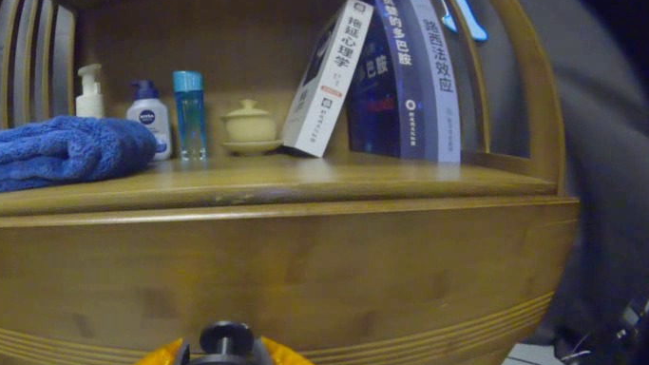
The camera sees the spot at pixel (116, 163) at a depth of 19.3 cm.
As far as I can tell, the spot at pixel (253, 184) is 15.5 cm from the camera.
Of the spot at pixel (434, 297) and the spot at pixel (193, 108), the one with the larger depth is the spot at pixel (193, 108).
The depth of the spot at pixel (283, 11) is 47.8 cm.
Relative to the camera, the spot at pixel (145, 105) sits at a depth of 37.7 cm.
